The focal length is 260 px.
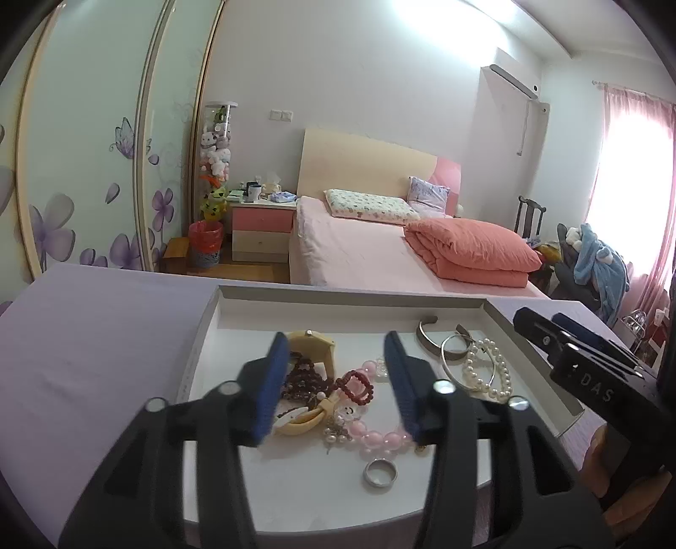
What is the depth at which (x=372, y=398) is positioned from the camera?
0.587ft

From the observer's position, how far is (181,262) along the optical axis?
4.470 ft

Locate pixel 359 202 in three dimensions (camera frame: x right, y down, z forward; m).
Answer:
(0.156, -0.512, 1.764)

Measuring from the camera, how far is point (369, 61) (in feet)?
5.235

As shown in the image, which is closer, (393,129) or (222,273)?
(222,273)

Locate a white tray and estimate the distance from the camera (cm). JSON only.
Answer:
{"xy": [203, 334], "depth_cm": 18.5}

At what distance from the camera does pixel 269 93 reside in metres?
1.605

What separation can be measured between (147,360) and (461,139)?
2.705 metres

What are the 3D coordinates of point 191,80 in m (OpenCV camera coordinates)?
(-1.033, -1.392, 1.227)

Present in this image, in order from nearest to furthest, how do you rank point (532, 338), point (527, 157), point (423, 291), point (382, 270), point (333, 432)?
1. point (532, 338)
2. point (333, 432)
3. point (423, 291)
4. point (382, 270)
5. point (527, 157)

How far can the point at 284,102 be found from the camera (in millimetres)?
1667

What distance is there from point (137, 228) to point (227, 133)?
0.960m

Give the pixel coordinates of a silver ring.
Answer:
(380, 472)

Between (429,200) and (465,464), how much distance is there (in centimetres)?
225.7

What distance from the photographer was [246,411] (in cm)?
6.8

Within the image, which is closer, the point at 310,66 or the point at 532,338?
the point at 532,338

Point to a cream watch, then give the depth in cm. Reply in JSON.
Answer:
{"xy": [315, 344], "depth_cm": 18.9}

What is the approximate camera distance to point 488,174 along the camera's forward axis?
2270 millimetres

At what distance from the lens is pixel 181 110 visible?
1255mm

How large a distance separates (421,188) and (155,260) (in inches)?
81.17
